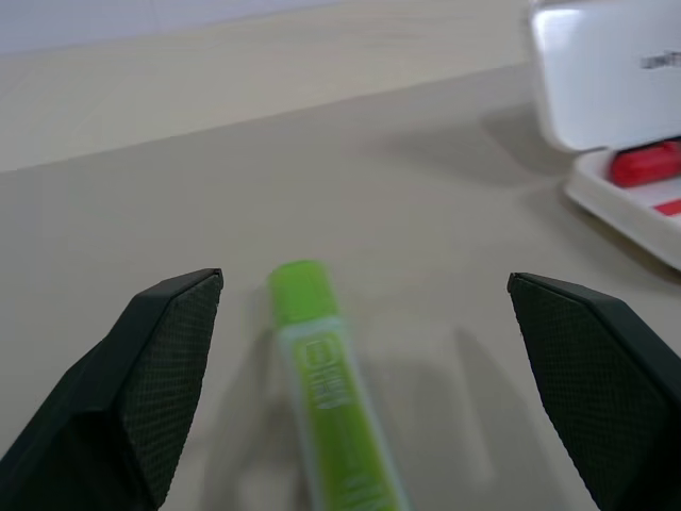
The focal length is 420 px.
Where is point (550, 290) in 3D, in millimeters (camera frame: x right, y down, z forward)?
(43, 7, 85)

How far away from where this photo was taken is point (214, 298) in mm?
98

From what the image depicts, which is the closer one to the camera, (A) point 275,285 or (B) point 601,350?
(B) point 601,350

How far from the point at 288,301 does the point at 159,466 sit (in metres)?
0.091

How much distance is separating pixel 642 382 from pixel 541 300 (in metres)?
0.030

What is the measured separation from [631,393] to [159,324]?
7.4cm

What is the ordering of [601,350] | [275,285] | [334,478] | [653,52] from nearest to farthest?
[601,350] < [334,478] < [275,285] < [653,52]

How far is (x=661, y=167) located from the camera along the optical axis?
0.227 metres

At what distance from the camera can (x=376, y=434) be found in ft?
0.396

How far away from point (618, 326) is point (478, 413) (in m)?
0.076

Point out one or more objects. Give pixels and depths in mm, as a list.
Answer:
- highlighter (332, 389): 131 mm

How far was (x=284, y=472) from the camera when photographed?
0.133m

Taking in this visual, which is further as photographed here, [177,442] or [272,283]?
[272,283]

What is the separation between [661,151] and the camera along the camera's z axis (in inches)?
9.18

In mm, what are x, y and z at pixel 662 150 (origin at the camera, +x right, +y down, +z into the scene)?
(181, -59, 233)

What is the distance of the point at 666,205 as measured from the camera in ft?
0.650

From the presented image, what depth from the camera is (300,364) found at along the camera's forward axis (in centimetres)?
13.8

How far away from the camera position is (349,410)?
0.411 feet
